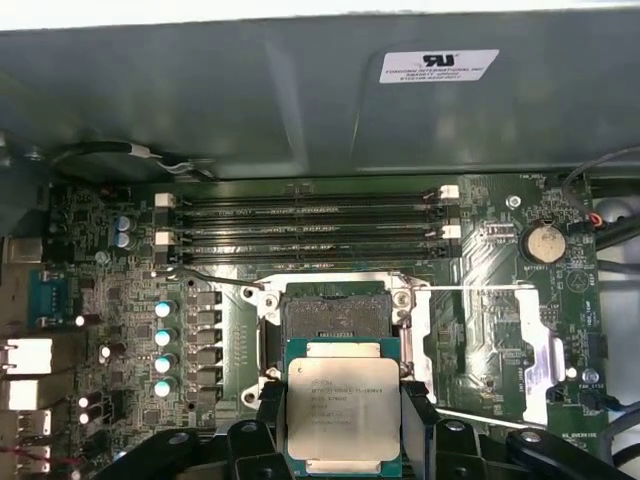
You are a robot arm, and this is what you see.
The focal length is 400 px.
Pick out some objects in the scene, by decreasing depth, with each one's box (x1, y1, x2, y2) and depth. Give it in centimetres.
1. black cable: [597, 260, 640, 275]; 22.5 cm
2. black cable: [595, 222, 640, 251]; 22.4 cm
3. black cable: [155, 267, 264, 290]; 21.5 cm
4. green motherboard: [44, 174, 607, 463]; 21.4 cm
5. cylindrical capacitor: [115, 215, 136, 232]; 21.4 cm
6. cylindrical capacitor: [114, 232, 137, 250]; 21.3 cm
7. cylindrical capacitor: [154, 300, 178, 318]; 20.9 cm
8. cylindrical capacitor: [154, 328, 178, 347]; 20.7 cm
9. cylindrical capacitor: [154, 353, 178, 374]; 20.7 cm
10. cylindrical capacitor: [78, 391, 103, 409]; 20.6 cm
11. cylindrical capacitor: [75, 314, 101, 327]; 20.6 cm
12. cylindrical capacitor: [154, 377, 177, 398]; 20.6 cm
13. cylindrical capacitor: [79, 405, 103, 425]; 20.5 cm
14. cylindrical capacitor: [100, 342, 126, 359]; 20.4 cm
15. black cable: [561, 146, 640, 216]; 20.1 cm
16. black cable: [45, 141, 216, 182]; 20.0 cm
17. black cable: [597, 408, 640, 465]; 18.8 cm
18. metal CPU socket: [287, 356, 401, 474]; 15.0 cm

